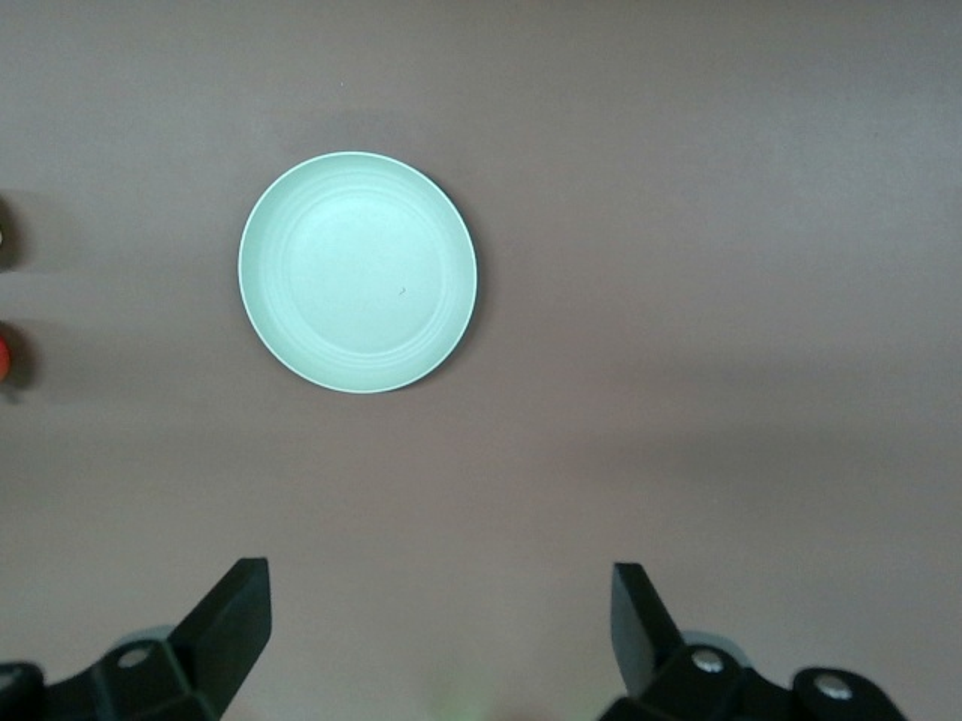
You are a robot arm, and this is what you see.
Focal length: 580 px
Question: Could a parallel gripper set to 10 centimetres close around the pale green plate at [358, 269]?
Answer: No.

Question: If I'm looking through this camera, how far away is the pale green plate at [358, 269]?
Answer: Around 22.2 inches.

